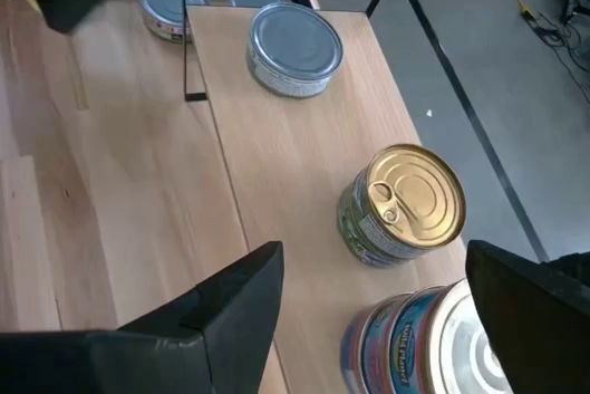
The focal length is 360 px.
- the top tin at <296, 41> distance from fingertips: 266 millimetres
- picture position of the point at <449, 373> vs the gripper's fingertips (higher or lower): lower
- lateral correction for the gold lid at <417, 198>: right by 42 millimetres
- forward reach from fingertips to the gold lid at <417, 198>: 155 millimetres
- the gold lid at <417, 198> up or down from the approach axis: down
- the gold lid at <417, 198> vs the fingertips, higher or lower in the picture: higher
